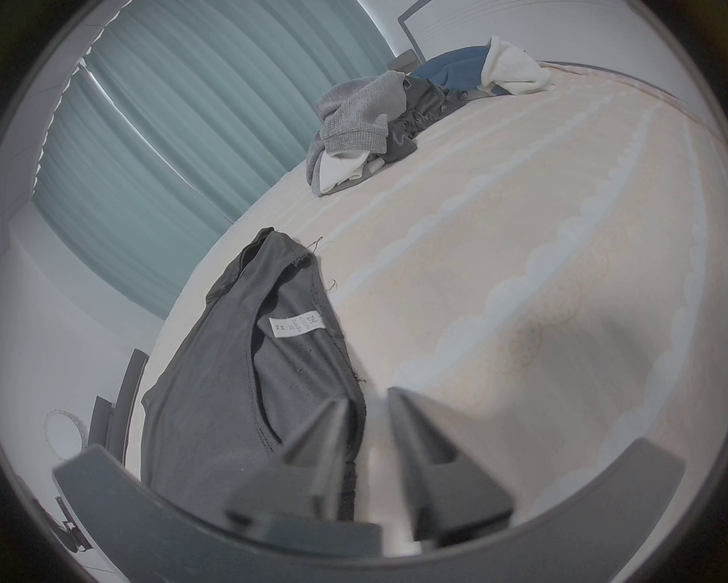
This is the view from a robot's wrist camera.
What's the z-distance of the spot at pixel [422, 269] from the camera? It's roughly 4.3 inches from the lens.
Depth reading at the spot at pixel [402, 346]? Around 3.6 inches.
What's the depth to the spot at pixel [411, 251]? About 4.8 inches.
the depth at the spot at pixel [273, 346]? Depth: 6.6 inches.
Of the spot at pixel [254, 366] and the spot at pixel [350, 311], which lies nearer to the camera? Closer: the spot at pixel [350, 311]
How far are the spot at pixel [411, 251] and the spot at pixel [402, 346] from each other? Roughly 2.4 inches in a straight line.
